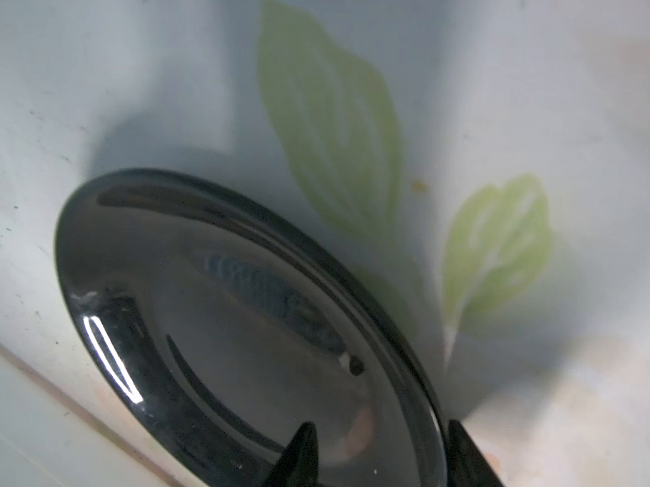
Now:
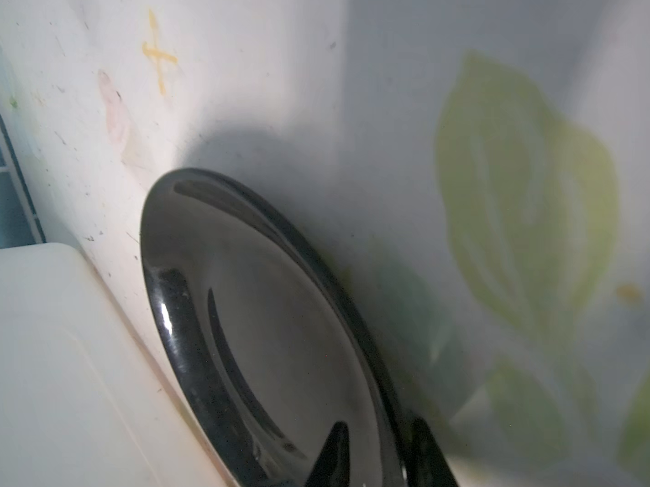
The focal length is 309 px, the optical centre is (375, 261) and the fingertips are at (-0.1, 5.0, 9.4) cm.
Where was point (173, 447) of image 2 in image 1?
[96, 465]
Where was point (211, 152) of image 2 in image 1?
[49, 129]
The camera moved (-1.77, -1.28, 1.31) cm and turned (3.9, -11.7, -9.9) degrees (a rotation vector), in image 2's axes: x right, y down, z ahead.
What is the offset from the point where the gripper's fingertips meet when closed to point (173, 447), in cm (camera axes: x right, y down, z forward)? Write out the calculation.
Match in image 1: (96, 465)
Lens distortion: small
Corrected for the turn = (96, 465) rotated by (-3.9, 11.7, 9.9) degrees = (159, 421)
Parallax in y = 421 − 447 = -26 px
Pixels from centre = 421 − 261 = 160 px
Depth = (focal length × move down − pixels from centre × move ahead) ÷ parallax = (309 × (-1.28) − 160 × 1.31) ÷ (-26) = (-395.52 − 209.6) ÷ (-26) = -605.12 ÷ (-26) = 23.3 cm
Right of the camera ≈ -15.3 cm
Down from the camera ≈ 13.2 cm
From the fingertips = (right, down, depth) − fingertips = (-15.3, 13.2, 23.3) − (-0.1, 5.0, 9.4) = (-15.2, 8.2, 13.9) cm
Would the fingertips close on that exact spot? no
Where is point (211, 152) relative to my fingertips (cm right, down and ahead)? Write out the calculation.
Match in image 1: (49, 129)
Lens distortion: small
Corrected for the turn = (49, 129) rotated by (-3.9, 11.7, 9.9) degrees = (186, 132)
Parallax in x = 186 − 211 = -25 px
Pixels from centre = 186 − 375 = -189 px
Depth = (focal length × move right − pixels from centre × move ahead) ÷ parallax = (309 × (-1.77) − (-189) × 1.31) ÷ (-25) = (-546.93 − (-247.59)) ÷ (-25) = -299.34 ÷ (-25) = 12.0 cm
Right of the camera ≈ -6.4 cm
Down from the camera ≈ -4.0 cm
From the fingertips = (right, down, depth) − fingertips = (-6.4, -4.0, 12.0) − (-0.1, 5.0, 9.4) = (-6.3, -9.0, 2.6) cm
Would the fingertips close on that exact spot? no
